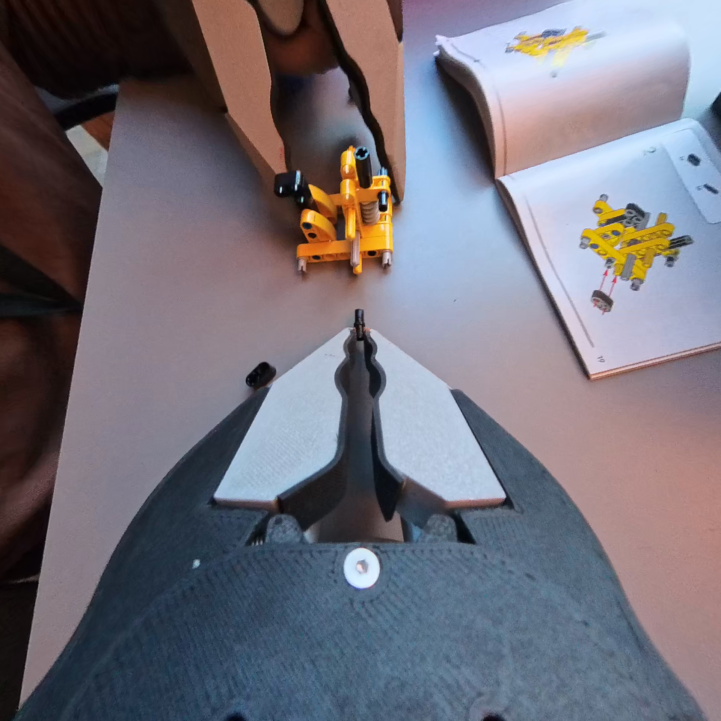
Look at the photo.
### How far away does the point at (658, 394) sit from the point where this was shot? Round it.
13 centimetres

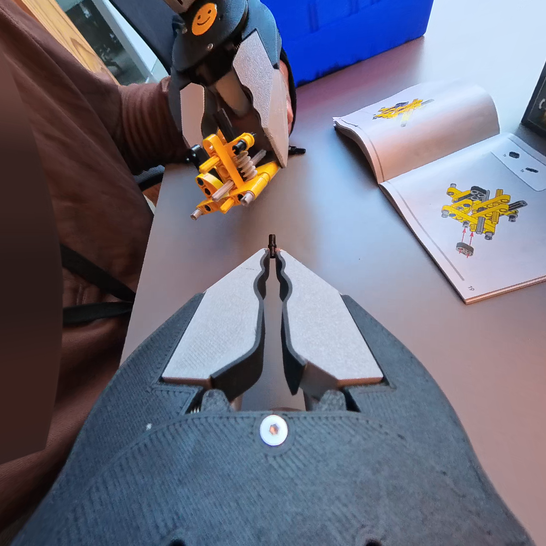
### How far away does the point at (50, 110) sit from the point where this was shot? Round it.
22 centimetres

